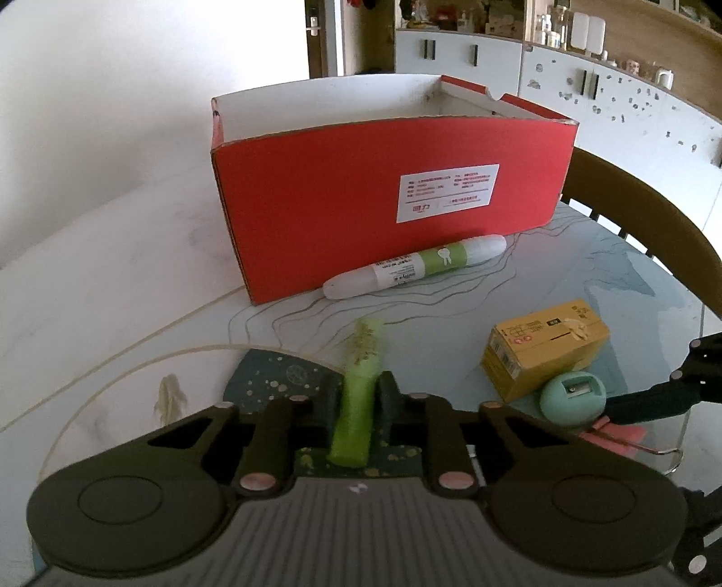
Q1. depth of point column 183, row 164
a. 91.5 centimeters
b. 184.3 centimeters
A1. a. 91.5 centimeters

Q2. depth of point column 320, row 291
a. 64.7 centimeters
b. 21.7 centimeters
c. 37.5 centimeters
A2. b. 21.7 centimeters

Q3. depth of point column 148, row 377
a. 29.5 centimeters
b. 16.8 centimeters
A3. b. 16.8 centimeters

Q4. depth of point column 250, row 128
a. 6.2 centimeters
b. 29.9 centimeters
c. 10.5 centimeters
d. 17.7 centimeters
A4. b. 29.9 centimeters

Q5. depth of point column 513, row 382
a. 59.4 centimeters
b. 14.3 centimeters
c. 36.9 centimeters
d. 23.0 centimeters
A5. b. 14.3 centimeters

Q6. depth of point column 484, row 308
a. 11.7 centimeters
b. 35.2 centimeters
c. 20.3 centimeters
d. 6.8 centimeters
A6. c. 20.3 centimeters

